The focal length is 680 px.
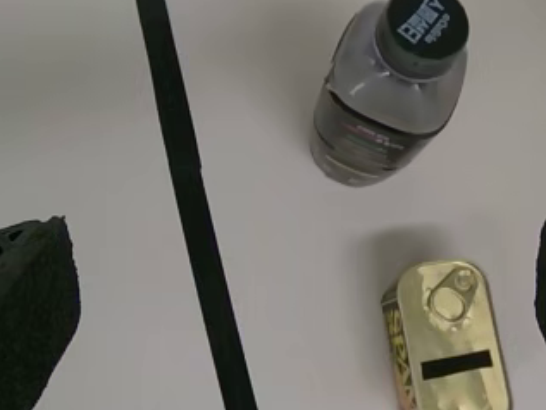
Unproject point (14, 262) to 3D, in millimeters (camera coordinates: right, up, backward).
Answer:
(-37, -8, -104)

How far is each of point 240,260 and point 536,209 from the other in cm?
20.4

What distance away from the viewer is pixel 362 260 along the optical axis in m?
0.431

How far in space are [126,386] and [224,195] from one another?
12.7cm

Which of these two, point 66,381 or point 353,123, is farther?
point 66,381

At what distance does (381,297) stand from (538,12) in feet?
0.815

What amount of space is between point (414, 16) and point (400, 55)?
1.9cm

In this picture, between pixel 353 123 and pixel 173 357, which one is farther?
pixel 173 357

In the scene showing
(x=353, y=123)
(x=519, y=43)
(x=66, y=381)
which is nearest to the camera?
(x=353, y=123)

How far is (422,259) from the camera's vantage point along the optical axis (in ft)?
1.425

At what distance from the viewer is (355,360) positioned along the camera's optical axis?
41.6cm

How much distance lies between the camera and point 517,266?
43.8 cm

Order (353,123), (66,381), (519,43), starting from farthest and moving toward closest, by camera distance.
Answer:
(519,43)
(66,381)
(353,123)

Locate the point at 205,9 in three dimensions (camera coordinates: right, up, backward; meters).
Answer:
(-0.045, 0.132, -0.464)

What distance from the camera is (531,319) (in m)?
0.430

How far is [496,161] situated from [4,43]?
1.088 ft

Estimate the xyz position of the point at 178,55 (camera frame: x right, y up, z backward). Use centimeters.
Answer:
(-6.1, 9.8, -45.5)

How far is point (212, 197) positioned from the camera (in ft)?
1.422

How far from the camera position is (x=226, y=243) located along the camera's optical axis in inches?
16.82

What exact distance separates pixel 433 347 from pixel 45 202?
0.245 m

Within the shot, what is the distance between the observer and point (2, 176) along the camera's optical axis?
427mm

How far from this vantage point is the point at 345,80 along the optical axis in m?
0.326

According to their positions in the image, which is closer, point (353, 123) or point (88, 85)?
point (353, 123)
